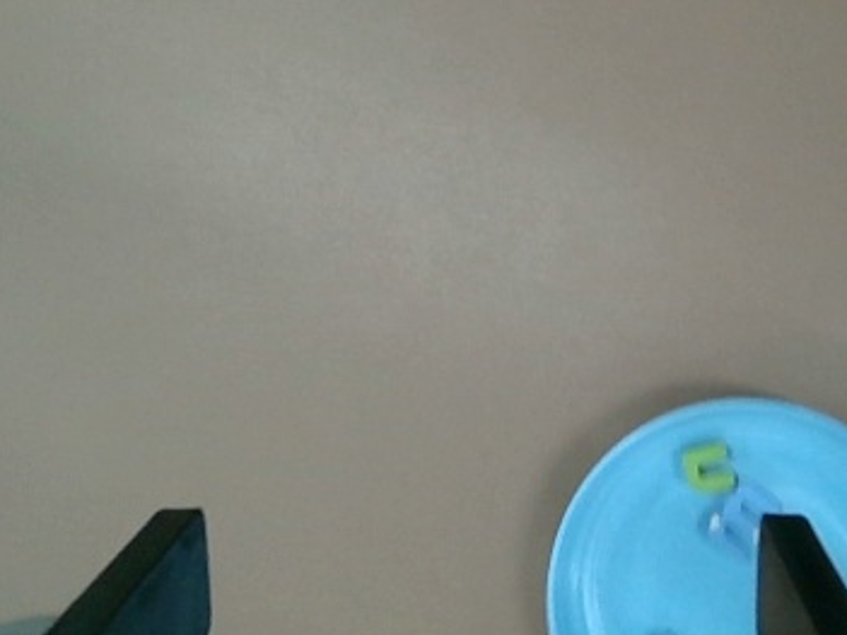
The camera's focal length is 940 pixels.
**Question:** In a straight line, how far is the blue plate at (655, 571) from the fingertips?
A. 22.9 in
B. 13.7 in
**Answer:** B

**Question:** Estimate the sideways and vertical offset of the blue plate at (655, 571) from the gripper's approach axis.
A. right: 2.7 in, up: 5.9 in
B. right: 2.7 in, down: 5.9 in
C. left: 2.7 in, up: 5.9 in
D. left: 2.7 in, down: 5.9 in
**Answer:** B

